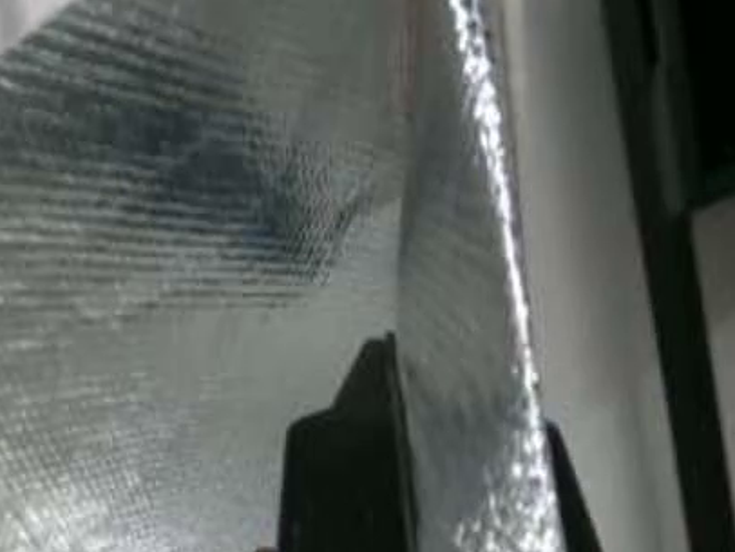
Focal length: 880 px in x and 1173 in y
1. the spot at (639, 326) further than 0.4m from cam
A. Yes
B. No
A
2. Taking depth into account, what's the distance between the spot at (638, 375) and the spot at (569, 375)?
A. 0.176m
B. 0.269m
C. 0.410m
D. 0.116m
D
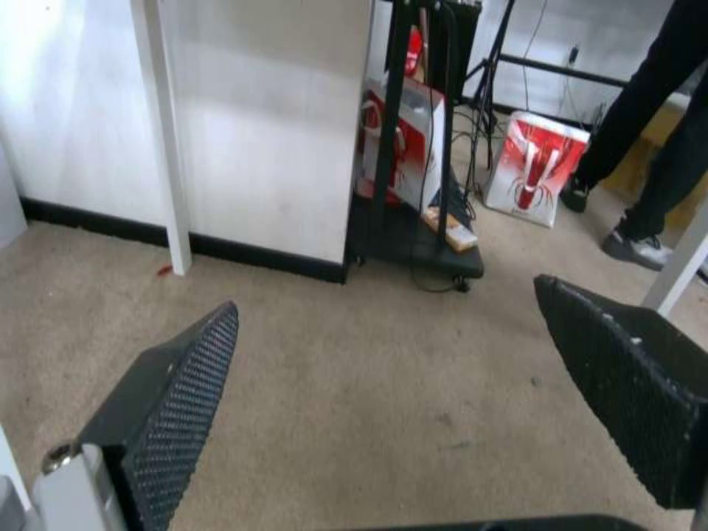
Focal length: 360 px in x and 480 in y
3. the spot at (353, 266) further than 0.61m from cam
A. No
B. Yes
B
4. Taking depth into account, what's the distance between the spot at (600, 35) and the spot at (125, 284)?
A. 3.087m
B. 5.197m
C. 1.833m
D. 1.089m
A
